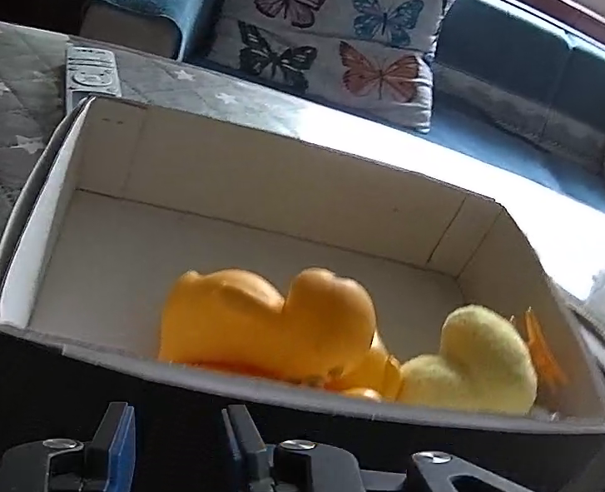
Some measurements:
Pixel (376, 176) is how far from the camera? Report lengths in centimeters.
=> approx. 38.3cm
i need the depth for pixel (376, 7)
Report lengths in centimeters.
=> approx. 156.3cm
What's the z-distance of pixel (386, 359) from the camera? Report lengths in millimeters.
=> approx. 280mm
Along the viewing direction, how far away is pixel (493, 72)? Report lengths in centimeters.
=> approx. 186.7cm
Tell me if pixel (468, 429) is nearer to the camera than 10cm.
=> no
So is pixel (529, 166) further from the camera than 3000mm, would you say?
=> no
